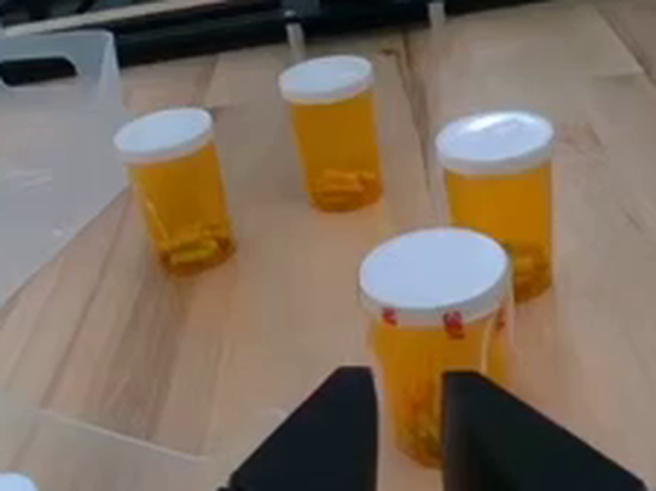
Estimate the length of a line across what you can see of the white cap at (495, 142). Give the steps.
Real span ≈ 4.4 cm
Endpoints: (436, 142), (552, 142)
Apparent span = 552 - 436 = 116 px
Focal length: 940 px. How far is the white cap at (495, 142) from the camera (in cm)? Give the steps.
Distance from the camera = focal length × real span / apparent span = 940 × 4.4 / 116 = 35.7 cm
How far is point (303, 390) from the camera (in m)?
0.35
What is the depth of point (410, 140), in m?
0.54
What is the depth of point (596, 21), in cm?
65.7
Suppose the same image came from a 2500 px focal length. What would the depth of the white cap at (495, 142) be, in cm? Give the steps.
Distance from the camera = focal length × real span / apparent span = 2500 × 4.4 / 116 = 94.8 cm
